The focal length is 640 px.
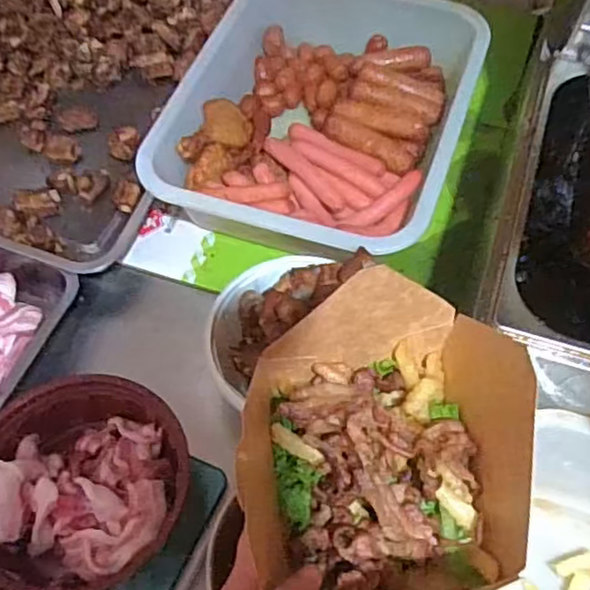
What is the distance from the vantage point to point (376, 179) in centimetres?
68.6

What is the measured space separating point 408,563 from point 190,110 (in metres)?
0.510

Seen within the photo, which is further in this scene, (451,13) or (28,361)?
(451,13)

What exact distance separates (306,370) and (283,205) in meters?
0.239

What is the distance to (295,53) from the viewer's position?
843 mm

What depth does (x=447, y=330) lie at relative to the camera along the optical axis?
45.9 centimetres

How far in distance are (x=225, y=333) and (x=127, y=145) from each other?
30.5cm

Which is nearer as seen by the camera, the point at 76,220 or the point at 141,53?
the point at 76,220

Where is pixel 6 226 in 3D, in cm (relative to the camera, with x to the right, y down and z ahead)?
(-30.3, -7.1, 68.7)

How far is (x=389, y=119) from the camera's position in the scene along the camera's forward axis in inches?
27.82

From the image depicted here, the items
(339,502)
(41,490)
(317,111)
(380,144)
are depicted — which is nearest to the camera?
(339,502)

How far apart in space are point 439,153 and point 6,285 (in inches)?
17.54

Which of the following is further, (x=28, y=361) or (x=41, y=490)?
(x=28, y=361)

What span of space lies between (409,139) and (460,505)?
0.422 metres

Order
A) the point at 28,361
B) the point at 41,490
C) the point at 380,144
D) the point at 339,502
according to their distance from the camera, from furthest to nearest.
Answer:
the point at 380,144 → the point at 28,361 → the point at 41,490 → the point at 339,502

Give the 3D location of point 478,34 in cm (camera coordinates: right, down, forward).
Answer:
(20.7, -29.1, 74.8)

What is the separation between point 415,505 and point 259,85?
56.9 centimetres

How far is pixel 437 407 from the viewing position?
1.473ft

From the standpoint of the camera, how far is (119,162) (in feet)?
2.453

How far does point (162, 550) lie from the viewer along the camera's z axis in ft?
1.650

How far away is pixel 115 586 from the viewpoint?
48.2 centimetres

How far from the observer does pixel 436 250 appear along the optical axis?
697mm

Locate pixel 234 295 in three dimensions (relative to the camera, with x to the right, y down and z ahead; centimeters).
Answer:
(-5.4, 0.1, 57.5)
